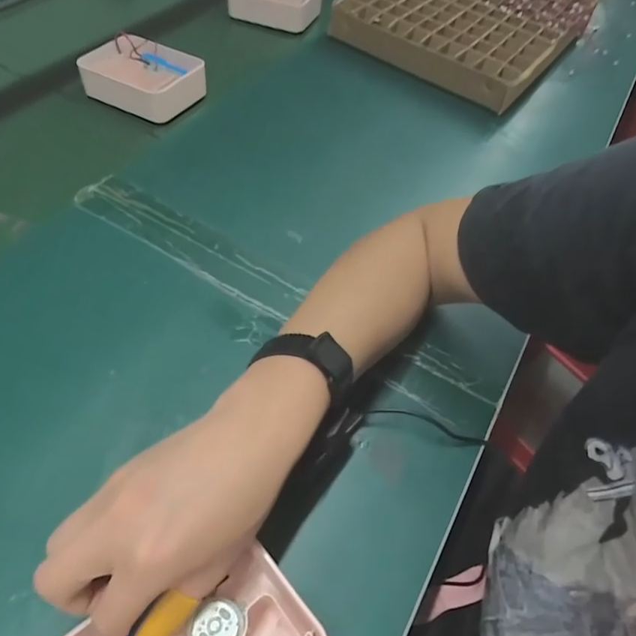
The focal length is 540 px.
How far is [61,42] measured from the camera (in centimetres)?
117.2

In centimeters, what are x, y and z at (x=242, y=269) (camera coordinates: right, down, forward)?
(-7.0, -4.5, 50.5)

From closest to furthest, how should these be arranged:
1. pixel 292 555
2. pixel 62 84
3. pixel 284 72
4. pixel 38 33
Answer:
pixel 292 555
pixel 62 84
pixel 284 72
pixel 38 33

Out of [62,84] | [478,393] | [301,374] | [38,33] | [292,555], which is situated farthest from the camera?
[38,33]

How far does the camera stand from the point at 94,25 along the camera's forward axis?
3.797 ft

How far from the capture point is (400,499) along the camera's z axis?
15.96 inches

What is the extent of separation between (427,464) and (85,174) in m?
0.455

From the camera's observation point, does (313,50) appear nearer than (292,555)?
No

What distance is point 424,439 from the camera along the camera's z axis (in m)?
0.431

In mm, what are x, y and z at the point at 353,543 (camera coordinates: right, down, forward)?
(25, 158, 383)

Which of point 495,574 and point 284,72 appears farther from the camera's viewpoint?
point 284,72

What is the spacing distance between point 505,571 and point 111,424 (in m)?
0.315

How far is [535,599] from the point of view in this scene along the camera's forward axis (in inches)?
15.22

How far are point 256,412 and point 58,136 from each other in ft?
1.473

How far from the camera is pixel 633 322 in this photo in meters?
0.301

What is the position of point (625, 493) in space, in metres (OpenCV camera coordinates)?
(0.198, 0.114, 0.352)

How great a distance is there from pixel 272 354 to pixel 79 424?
6.53 inches

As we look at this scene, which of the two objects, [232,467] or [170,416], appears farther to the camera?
[170,416]

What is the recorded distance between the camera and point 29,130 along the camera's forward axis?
1.910ft

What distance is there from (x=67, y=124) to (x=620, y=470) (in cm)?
62.2

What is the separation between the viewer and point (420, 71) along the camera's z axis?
2.423 feet

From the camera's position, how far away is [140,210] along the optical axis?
0.531 meters

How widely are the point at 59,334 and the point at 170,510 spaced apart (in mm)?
242
